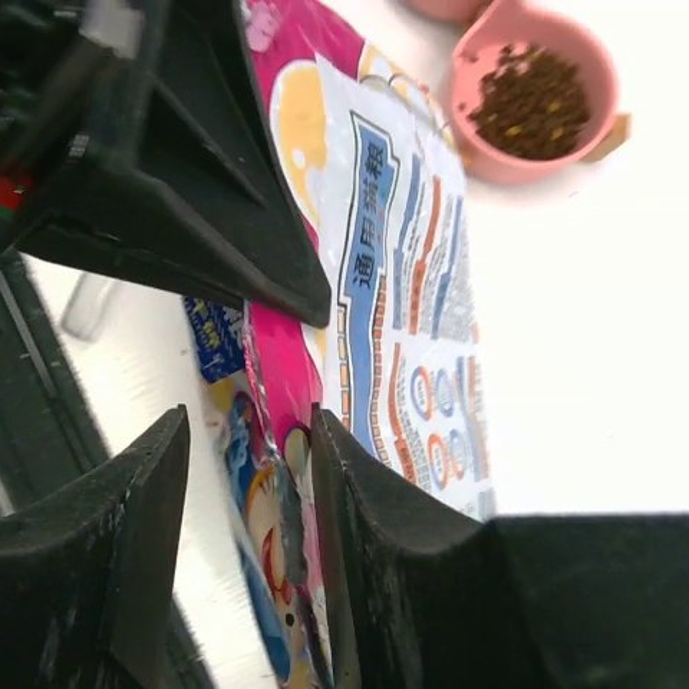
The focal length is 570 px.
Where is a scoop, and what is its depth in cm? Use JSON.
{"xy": [508, 22], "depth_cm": 43.2}
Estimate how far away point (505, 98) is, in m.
0.435
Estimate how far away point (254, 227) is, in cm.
14.0
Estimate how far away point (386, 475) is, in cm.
9.8
